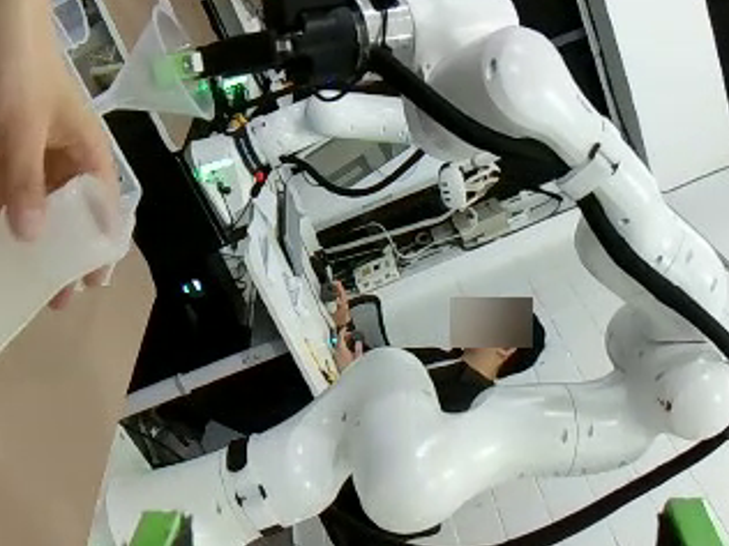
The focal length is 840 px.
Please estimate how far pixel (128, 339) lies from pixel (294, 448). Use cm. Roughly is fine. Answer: 21 centimeters
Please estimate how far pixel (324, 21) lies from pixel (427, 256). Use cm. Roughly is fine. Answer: 458 centimeters
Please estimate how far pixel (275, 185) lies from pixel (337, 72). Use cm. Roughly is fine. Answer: 191 centimeters
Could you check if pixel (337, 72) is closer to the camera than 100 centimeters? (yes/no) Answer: Yes
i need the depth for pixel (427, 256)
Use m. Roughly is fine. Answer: 5.26 meters
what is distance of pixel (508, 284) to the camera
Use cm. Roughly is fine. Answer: 468 centimeters
